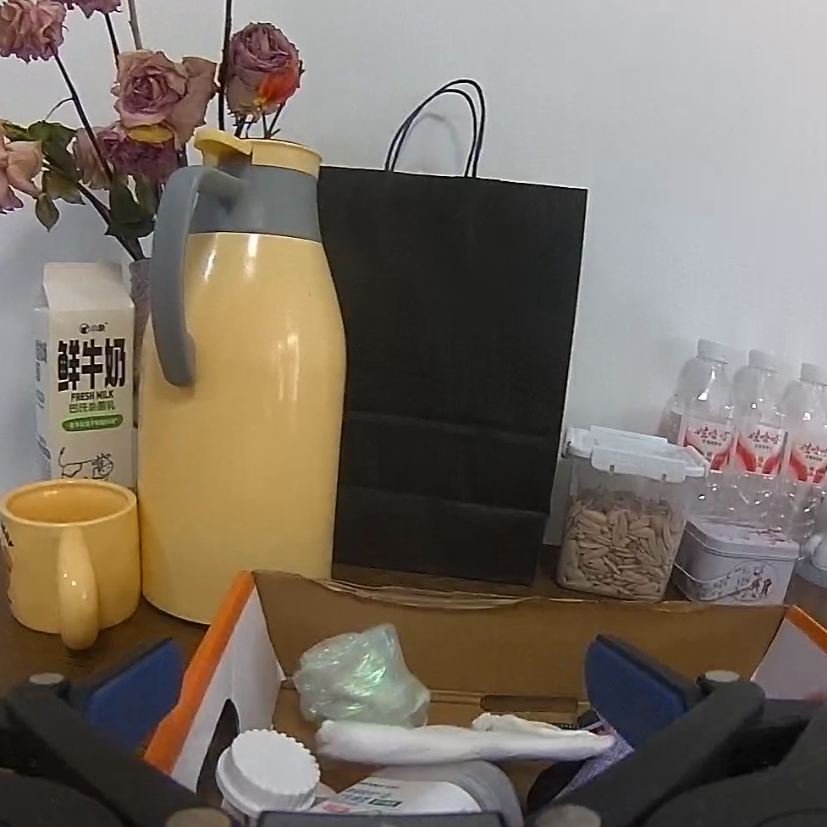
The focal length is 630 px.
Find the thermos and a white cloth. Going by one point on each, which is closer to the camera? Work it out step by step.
Thermos: pixel (242, 427), depth ≈ 37.0 cm
White cloth: pixel (458, 741), depth ≈ 22.0 cm
Depths: 22.0 < 37.0
Closer to the camera: white cloth
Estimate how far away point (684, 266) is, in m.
0.554
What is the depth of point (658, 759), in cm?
7.1
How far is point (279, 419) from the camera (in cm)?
37.9
